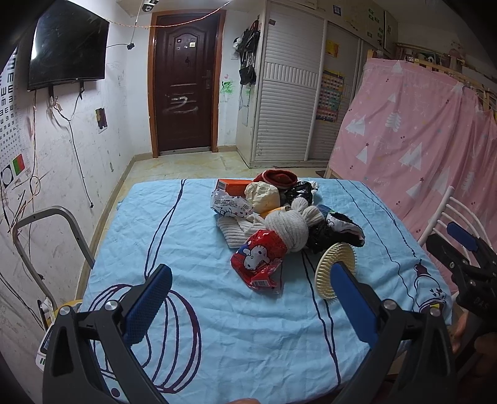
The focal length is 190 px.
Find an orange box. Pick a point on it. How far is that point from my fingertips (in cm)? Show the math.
Where the fingertips would meet: at (249, 261), depth ≈ 13.1 cm
Orange box: at (234, 186), depth ≈ 29.4 cm
Forward = object depth - fingertip depth = 29.4 - 13.1 = 16.3 cm
Right of the fingertips ≈ -2.2 cm
Down from the fingertips ≈ -7.4 cm
Straight-line distance = √(forward² + right² + down²) = √(16.3² + (-2.2)² + (-7.4)²) = 18.0 cm
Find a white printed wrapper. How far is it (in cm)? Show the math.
Position in the image: (230, 205)
Opposite edges: (227, 216), (235, 196)
Size in the image = √((235 - 227)² + (216 - 196)²) = 22 px
True size ≈ 3.0 cm
Depth = focal length · true size / size in the image = 190 · 3.0 / 22 = 25.9 cm
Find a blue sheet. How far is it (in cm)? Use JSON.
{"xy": [217, 326], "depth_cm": 16.4}
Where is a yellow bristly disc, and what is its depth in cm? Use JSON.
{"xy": [325, 269], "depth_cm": 19.5}
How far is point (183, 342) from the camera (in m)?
0.14
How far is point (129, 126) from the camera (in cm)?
190.9
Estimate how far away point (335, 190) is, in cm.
40.5
